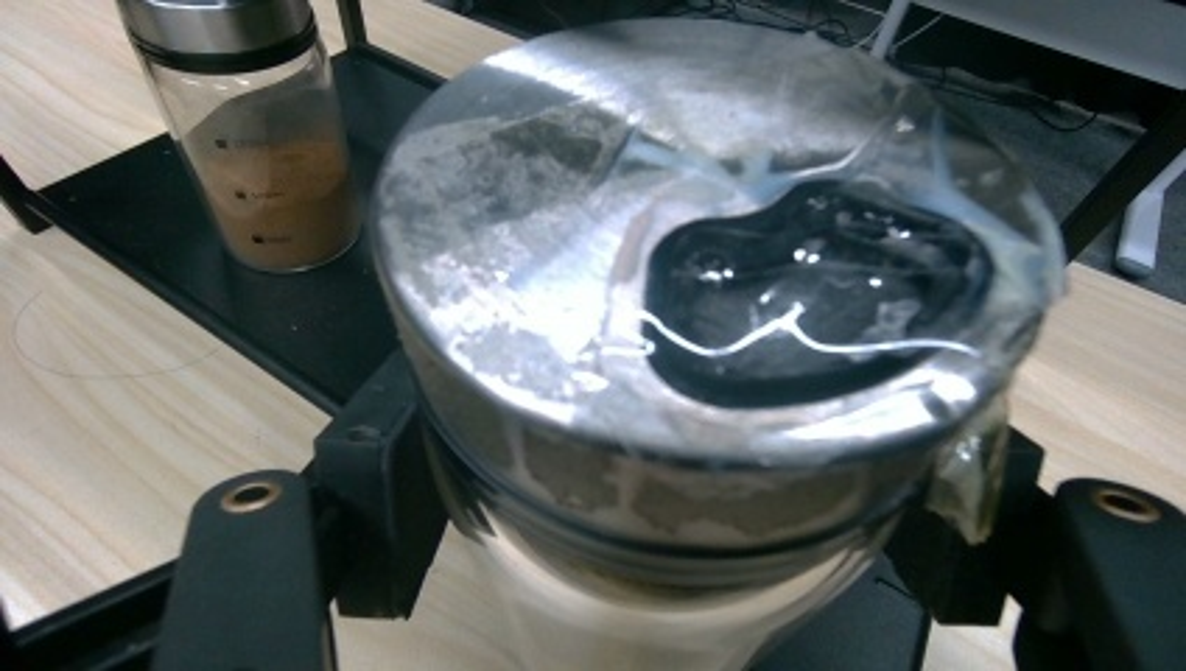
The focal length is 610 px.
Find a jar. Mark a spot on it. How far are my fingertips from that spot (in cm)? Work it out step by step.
Where the fingertips would meet: pixel (640, 370), depth ~ 11.2 cm
Jar: pixel (233, 54), depth ~ 19.5 cm
Forward = object depth - fingertip depth = 19.5 - 11.2 = 8.3 cm
Right of the fingertips ~ -12.5 cm
Down from the fingertips ~ -9.7 cm
Total distance = sqrt(forward**2 + right**2 + down**2) = sqrt(8.3**2 + (-12.5)**2 + (-9.7)**2) = 17.9 cm
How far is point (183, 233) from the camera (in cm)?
27.0
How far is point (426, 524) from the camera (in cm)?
7.9
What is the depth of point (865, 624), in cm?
19.0
